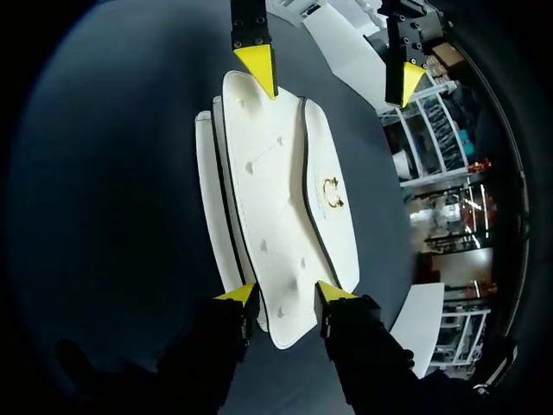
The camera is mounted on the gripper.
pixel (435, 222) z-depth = 243 centimetres
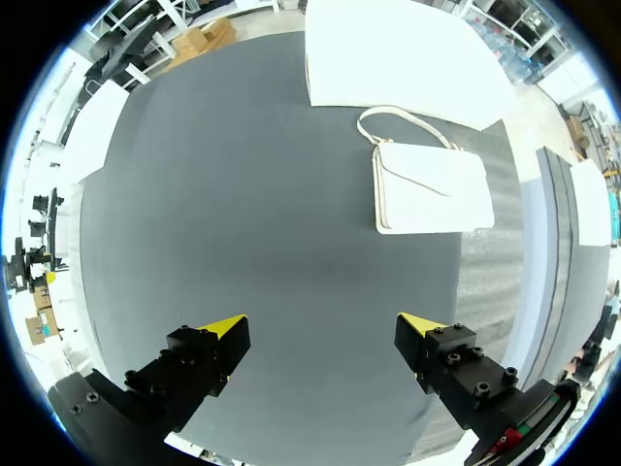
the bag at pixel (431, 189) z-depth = 25 centimetres
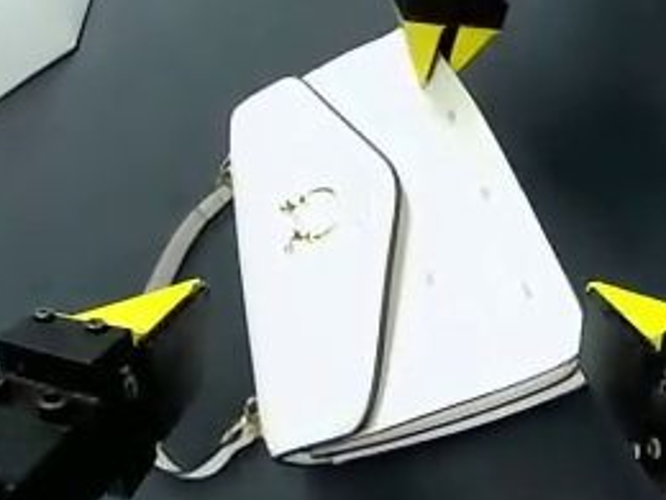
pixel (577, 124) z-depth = 27 centimetres
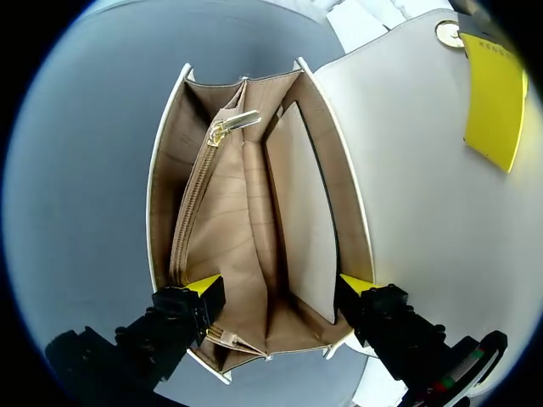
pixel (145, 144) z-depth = 13 centimetres
